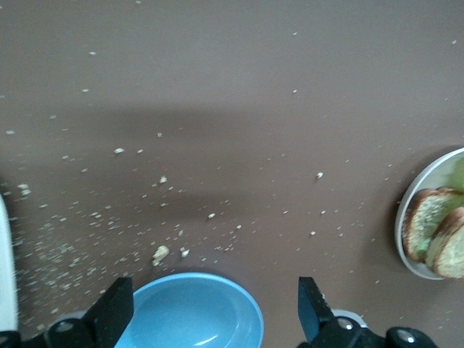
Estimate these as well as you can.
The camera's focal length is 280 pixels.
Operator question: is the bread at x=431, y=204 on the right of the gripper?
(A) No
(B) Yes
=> (B) Yes
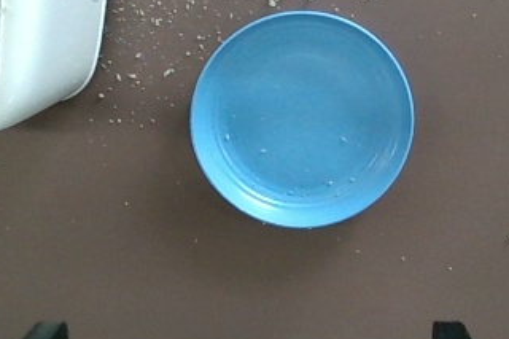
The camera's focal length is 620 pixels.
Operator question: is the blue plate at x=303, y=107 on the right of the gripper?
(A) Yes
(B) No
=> (A) Yes
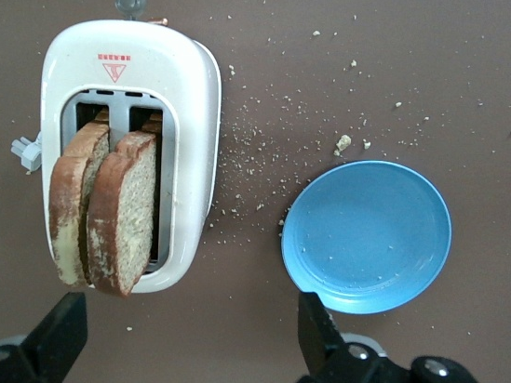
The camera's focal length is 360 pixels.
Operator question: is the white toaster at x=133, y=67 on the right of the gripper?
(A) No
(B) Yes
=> (A) No
